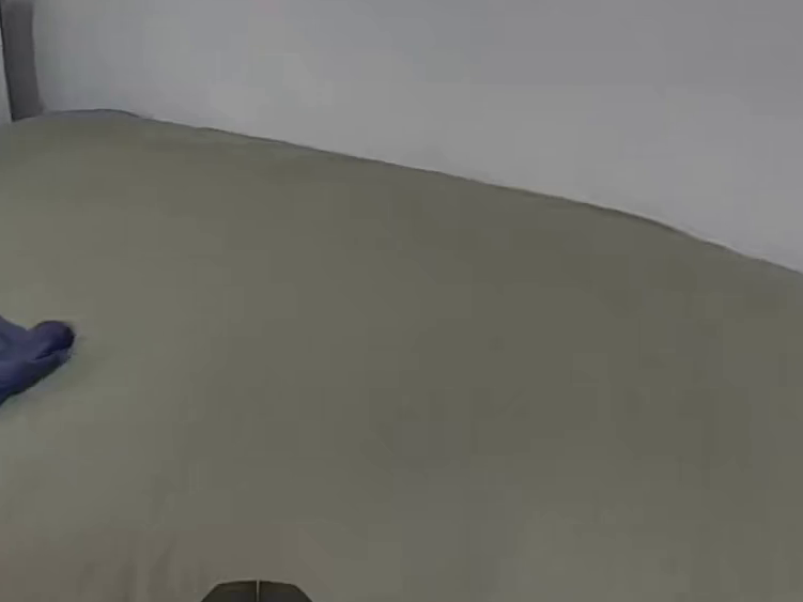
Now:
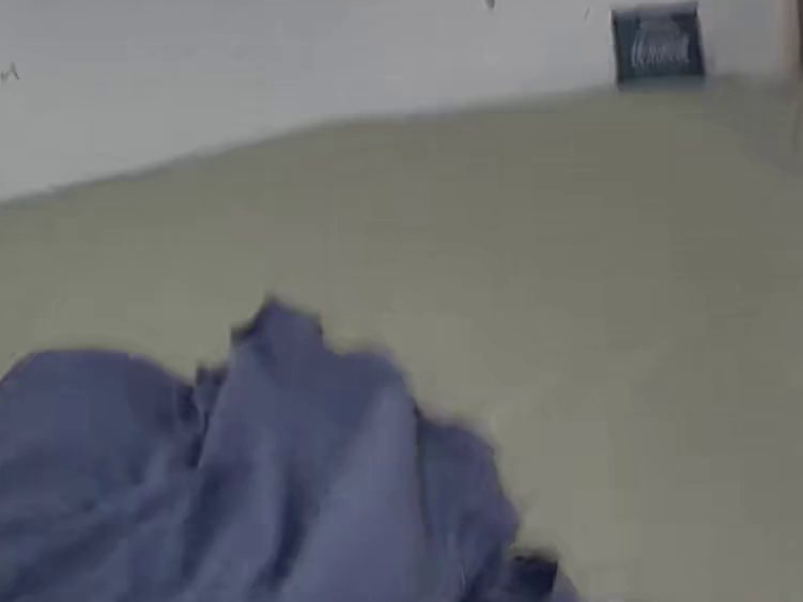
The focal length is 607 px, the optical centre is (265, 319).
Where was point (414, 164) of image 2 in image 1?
[736, 334]
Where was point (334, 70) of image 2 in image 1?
[640, 154]
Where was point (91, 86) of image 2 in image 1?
[355, 45]
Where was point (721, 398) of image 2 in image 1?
out of view
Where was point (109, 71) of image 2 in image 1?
[384, 37]
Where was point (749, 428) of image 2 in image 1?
out of view
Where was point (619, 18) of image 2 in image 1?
out of view
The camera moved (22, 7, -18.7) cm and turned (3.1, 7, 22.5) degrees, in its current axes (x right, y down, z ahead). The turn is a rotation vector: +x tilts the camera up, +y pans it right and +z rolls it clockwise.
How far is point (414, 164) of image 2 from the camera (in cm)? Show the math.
Same point in image 1: (736, 334)
Lens distortion: too large to triangulate
Depth by eye ≈ 78.0 cm
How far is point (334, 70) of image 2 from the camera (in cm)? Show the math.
Same point in image 1: (640, 154)
Lens distortion: too large to triangulate
Depth by eye ≈ 106.7 cm
